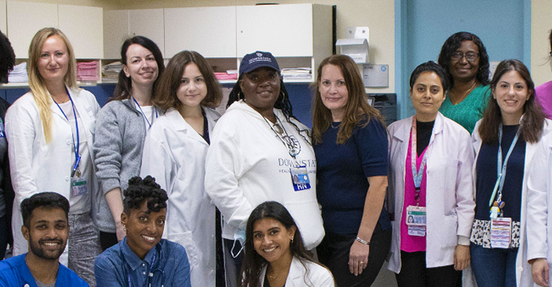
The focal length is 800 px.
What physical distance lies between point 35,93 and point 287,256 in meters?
1.26

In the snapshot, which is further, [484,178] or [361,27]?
[361,27]

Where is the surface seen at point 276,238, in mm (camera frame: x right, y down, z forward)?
(3, 342, 2901)

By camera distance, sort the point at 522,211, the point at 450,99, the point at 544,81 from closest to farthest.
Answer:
the point at 522,211, the point at 450,99, the point at 544,81

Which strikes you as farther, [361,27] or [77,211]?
[361,27]

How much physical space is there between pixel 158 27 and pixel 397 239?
4545 millimetres

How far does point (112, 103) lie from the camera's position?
3.42 meters

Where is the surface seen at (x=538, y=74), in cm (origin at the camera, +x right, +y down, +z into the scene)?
(233, -62, 705)

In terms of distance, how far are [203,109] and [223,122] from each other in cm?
32

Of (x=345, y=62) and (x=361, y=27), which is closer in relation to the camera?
(x=345, y=62)

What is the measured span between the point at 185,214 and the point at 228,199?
246 mm

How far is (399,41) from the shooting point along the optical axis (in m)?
7.29

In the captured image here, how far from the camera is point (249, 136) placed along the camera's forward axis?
10.4ft

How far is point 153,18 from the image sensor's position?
7.39 meters

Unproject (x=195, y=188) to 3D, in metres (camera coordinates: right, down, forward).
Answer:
(-0.32, 0.18, 3.29)

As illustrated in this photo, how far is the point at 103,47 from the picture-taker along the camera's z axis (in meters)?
7.64

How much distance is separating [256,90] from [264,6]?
396cm

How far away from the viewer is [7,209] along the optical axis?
334 cm

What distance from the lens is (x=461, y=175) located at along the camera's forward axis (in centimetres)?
333

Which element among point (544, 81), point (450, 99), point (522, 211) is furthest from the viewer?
point (544, 81)

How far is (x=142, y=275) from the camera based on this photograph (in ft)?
9.83

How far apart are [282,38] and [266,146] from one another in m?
3.99

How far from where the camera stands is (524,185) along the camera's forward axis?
3147mm
